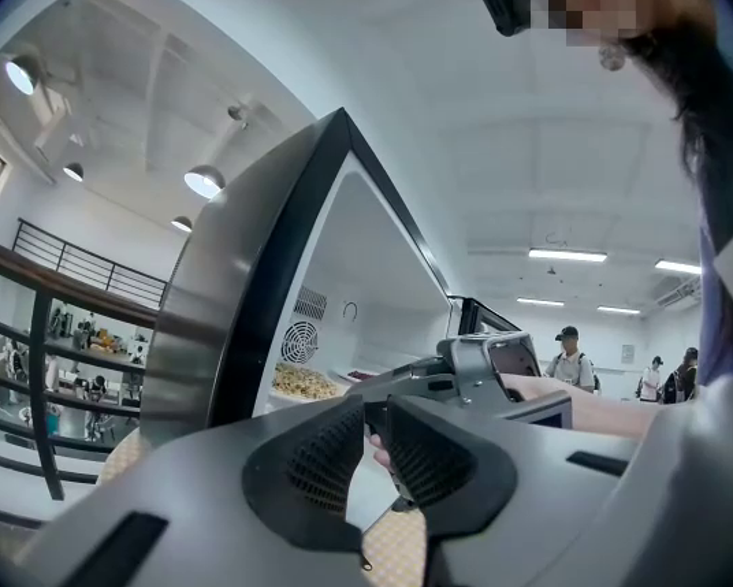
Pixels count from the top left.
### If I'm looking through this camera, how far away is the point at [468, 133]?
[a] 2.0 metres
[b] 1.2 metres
[a]

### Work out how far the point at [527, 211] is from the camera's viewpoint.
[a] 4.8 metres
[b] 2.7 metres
[b]

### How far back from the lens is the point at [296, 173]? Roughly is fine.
0.1 metres

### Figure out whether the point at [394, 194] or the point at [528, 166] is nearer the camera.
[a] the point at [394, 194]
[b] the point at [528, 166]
[a]

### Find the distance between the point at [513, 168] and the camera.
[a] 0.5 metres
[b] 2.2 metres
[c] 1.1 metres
[b]

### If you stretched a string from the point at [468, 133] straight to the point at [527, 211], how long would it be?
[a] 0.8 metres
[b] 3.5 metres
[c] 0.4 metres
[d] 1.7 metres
[d]

